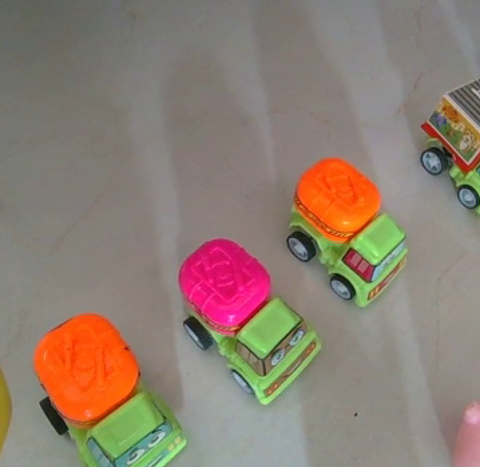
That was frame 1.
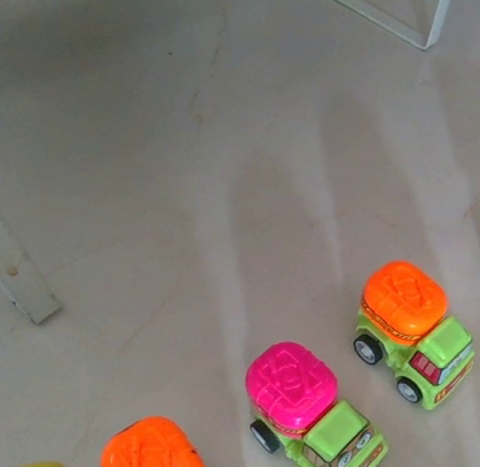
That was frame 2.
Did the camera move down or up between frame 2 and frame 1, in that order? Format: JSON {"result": "down"}
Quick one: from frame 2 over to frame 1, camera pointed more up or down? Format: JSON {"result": "down"}
